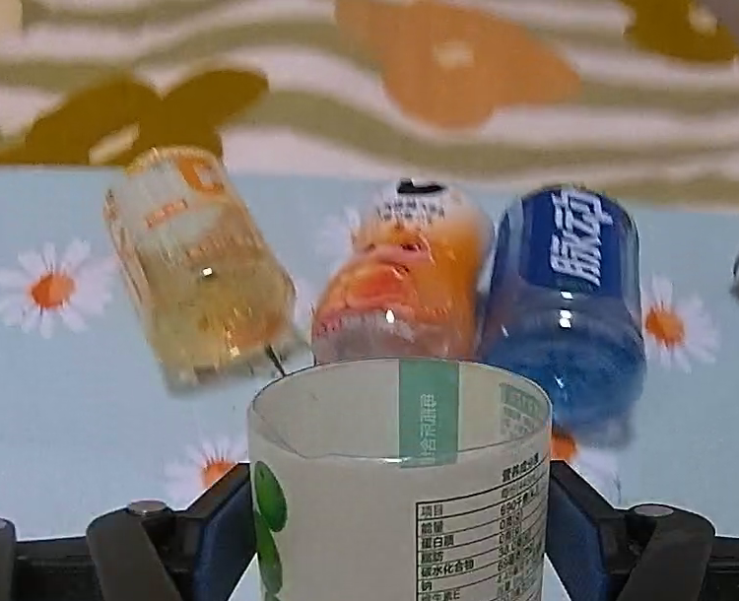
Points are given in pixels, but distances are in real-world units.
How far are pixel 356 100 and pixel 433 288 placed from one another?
0.490 meters

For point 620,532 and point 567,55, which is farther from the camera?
point 567,55

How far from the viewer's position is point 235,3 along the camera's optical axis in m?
0.823

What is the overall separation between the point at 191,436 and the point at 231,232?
7.9 centimetres

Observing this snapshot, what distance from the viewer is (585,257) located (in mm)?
268

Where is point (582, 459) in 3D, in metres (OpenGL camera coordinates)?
(0.084, -0.063, -0.278)

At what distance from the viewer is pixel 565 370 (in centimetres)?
26.0

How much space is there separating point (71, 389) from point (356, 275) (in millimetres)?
126

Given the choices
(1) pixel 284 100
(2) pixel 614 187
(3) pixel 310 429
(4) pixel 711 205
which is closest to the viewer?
(3) pixel 310 429

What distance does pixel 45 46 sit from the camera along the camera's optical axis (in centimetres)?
80.2

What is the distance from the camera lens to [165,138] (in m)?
0.659

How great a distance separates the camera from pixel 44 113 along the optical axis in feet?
2.366

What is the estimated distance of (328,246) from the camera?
0.344m

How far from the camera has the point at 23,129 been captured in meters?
0.702

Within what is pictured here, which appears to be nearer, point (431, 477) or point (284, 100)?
point (431, 477)

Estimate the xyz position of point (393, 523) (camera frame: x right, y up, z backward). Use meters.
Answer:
(0.004, -0.034, -0.109)

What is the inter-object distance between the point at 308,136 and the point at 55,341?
397mm

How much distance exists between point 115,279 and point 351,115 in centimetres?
41.4

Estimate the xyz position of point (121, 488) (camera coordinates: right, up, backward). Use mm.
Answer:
(-91, -68, -253)

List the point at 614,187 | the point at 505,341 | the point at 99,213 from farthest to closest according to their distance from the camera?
1. the point at 614,187
2. the point at 99,213
3. the point at 505,341

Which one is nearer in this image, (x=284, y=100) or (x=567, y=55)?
(x=284, y=100)

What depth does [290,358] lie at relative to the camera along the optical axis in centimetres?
29.8

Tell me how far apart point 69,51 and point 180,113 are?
24.2cm
